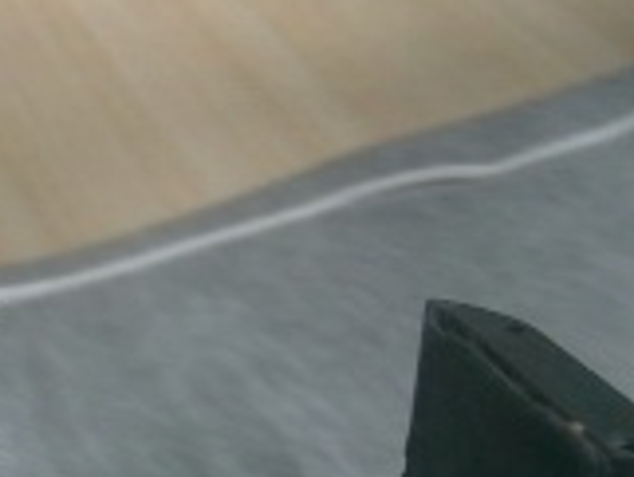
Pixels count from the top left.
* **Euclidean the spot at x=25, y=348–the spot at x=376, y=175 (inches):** 3.2
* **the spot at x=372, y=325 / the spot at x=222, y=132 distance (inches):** 2.2
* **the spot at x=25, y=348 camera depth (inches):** 5.9
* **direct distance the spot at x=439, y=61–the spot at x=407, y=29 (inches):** 0.5
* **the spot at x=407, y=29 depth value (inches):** 8.5
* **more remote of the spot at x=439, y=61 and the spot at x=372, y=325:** spot at x=439, y=61
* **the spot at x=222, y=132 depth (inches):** 7.5
